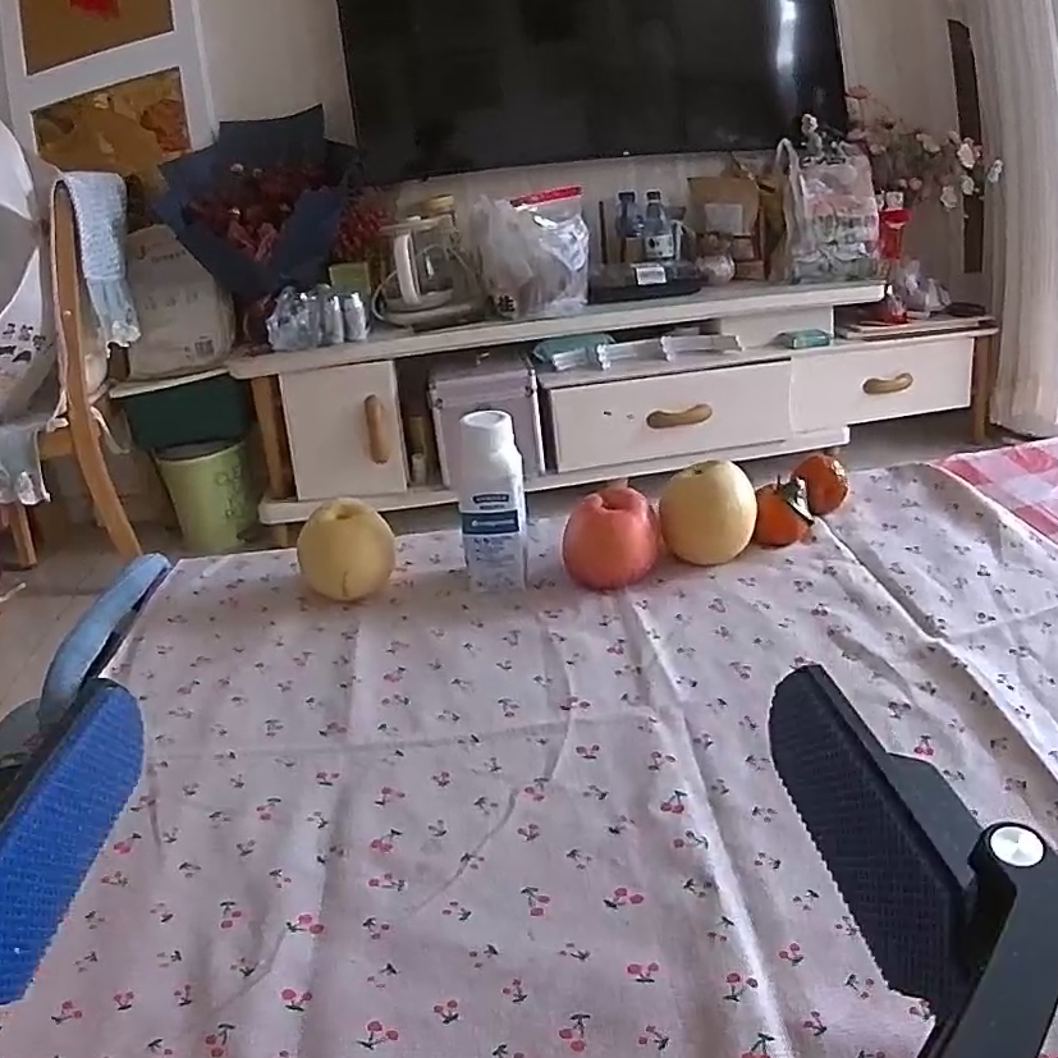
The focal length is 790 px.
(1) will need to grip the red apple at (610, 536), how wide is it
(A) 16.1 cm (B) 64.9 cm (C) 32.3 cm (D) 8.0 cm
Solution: (D) 8.0 cm
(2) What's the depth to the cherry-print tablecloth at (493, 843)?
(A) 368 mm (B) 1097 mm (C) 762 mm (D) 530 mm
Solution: (A) 368 mm
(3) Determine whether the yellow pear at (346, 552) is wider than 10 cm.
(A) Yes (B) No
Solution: (B) No
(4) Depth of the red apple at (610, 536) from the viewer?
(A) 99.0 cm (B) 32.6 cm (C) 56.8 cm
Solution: (C) 56.8 cm
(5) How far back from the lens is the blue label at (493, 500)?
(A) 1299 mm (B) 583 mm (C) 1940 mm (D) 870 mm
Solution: (B) 583 mm
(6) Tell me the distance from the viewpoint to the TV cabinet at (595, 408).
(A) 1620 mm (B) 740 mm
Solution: (A) 1620 mm
